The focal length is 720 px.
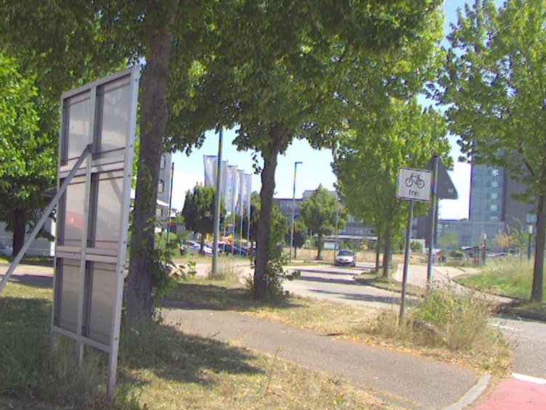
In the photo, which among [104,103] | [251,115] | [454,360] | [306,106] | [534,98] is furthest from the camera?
[534,98]

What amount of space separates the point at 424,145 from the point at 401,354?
84.1ft

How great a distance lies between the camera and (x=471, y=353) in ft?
31.8

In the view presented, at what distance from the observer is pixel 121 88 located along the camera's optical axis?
5626mm

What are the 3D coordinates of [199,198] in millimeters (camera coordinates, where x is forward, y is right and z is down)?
(52067, -5334, -461)

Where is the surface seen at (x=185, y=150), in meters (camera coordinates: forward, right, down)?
(16.16, -1.99, -1.19)

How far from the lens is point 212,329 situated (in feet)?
33.1

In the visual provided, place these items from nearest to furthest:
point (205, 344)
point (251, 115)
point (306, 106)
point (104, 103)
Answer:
point (104, 103)
point (205, 344)
point (251, 115)
point (306, 106)

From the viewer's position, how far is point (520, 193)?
22504mm

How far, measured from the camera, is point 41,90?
10.6 metres

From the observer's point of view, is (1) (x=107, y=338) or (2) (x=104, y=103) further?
(1) (x=107, y=338)

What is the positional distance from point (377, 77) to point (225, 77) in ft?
12.9

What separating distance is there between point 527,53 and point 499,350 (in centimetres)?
1350

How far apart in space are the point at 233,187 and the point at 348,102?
46.5 metres

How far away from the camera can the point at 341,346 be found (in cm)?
953

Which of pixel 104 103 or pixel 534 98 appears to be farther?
pixel 534 98

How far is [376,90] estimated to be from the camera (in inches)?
579

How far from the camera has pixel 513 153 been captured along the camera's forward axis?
23657 mm

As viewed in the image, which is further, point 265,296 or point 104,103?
point 265,296

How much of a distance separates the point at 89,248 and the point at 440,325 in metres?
6.00

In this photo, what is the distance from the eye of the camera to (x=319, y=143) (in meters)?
17.7

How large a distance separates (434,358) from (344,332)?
1.65 meters

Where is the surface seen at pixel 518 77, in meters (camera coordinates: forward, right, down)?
(21.47, 6.46, -3.30)
